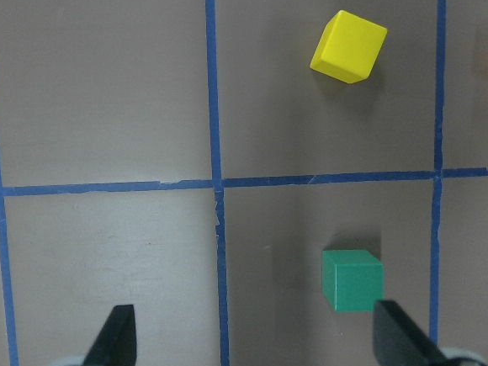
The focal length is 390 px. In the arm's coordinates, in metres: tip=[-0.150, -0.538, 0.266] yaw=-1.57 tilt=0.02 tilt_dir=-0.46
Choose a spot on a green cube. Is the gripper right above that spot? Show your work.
Green cube: at (352, 279)
Spot straight below the gripper: (230, 200)
Error right in the image ~ 0.119 m
Error up in the image ~ -0.072 m
Image right, in the arm's axes = (cos(yaw), sin(yaw)) = (cos(-1.57), sin(-1.57)) = (0.001, -1.000)
Image up, in the arm's axes = (-sin(yaw), cos(yaw)) = (1.000, 0.001)
Move = error right * image right + error up * image up = 0.119 * (0.001, -1.000) + (-0.072) * (1.000, 0.001) = (-0.072, -0.119) m
Goal = tip + move = (-0.150, -0.538) + (-0.072, -0.119) = (-0.222, -0.657) m
Length of the move = sqrt((-0.072)**2 + (-0.119)**2) = 0.139 m
Lined up (within 0.02 m)? 0.139 >= 0.02, so no
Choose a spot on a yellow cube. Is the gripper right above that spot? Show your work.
Yellow cube: at (348, 45)
Spot straight below the gripper: (230, 200)
Error right in the image ~ 0.108 m
Error up in the image ~ 0.155 m
Image right, in the arm's axes = (cos(yaw), sin(yaw)) = (cos(-1.57), sin(-1.57)) = (0.001, -1.000)
Image up, in the arm's axes = (-sin(yaw), cos(yaw)) = (1.000, 0.001)
Move = error right * image right + error up * image up = 0.108 * (0.001, -1.000) + 0.155 * (1.000, 0.001) = (0.155, -0.108) m
Goal = tip + move = (-0.150, -0.538) + (0.155, -0.108) = (0.005, -0.646) m
Length of the move = sqrt(0.155**2 + (-0.108)**2) = 0.189 m
Lined up (within 0.02 m)? 0.189 >= 0.02, so no
